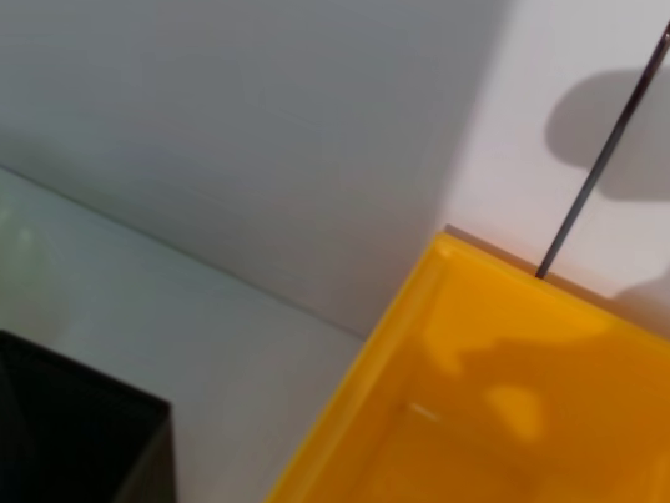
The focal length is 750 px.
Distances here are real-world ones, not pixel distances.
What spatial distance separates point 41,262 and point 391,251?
198 millimetres

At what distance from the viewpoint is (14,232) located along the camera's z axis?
40.3cm

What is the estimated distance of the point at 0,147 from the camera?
45.8 centimetres

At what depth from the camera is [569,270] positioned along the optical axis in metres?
0.332

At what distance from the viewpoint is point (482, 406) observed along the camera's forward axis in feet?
1.231

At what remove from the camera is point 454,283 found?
12.87 inches

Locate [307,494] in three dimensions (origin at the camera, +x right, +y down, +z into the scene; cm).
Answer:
(-0.9, 7.9, 24.9)

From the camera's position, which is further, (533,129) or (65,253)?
(65,253)

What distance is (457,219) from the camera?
1.092 feet

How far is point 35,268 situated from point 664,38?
0.327m

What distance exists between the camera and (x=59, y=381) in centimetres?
27.8

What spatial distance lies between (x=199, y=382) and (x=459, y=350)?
13.7cm

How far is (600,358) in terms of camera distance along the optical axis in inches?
12.44

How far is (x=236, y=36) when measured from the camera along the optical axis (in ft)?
1.032

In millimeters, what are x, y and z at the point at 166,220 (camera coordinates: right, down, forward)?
(-96, -18, 428)

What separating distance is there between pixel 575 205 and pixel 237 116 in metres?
0.153

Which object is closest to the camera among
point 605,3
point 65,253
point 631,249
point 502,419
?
point 605,3

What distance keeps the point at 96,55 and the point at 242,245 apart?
122mm

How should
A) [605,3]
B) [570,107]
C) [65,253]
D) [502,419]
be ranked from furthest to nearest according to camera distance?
[65,253], [502,419], [570,107], [605,3]

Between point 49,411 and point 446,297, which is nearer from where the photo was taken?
point 49,411

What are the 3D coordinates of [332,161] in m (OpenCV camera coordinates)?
(-0.001, -0.040, 0.338)

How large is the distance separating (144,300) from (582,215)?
0.241 metres

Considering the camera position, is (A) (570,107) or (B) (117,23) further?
(B) (117,23)
